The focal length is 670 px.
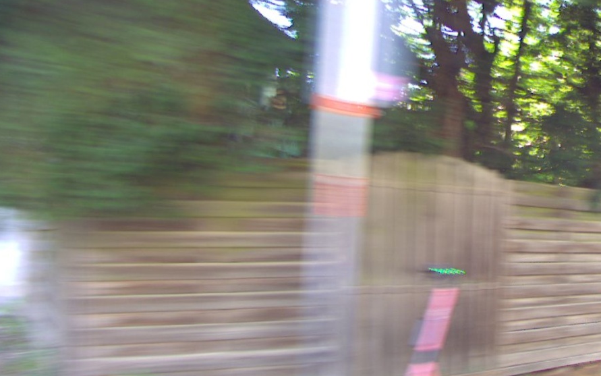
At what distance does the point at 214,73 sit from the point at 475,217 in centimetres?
268

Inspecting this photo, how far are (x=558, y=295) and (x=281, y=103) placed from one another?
358 centimetres

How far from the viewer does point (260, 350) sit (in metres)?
4.96

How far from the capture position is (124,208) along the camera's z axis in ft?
15.5

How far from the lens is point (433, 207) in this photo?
18.2ft

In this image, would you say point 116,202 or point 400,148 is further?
point 400,148

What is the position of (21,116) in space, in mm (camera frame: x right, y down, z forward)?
(-1458, -353, 4013)

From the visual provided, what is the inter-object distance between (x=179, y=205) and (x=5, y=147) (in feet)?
3.90

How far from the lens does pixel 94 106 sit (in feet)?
15.3

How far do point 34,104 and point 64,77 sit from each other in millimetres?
223

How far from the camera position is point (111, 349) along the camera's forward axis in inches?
194

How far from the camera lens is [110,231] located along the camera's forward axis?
16.2 ft

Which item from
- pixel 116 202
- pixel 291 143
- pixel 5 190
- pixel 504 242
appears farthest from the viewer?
pixel 504 242

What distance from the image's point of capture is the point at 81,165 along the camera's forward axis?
13.4 ft

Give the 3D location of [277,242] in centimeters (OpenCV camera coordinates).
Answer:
(-16, 39, 504)

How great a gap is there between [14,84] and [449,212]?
3262 mm

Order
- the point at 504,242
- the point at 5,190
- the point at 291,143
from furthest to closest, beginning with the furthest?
the point at 504,242, the point at 291,143, the point at 5,190

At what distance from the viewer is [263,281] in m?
5.04

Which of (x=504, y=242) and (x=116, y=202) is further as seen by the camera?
(x=504, y=242)

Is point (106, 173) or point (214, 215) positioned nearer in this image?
point (106, 173)

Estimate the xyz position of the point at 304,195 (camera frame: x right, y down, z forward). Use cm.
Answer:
(4, 6, 514)

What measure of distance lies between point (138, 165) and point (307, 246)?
1413mm

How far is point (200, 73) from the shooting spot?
445cm
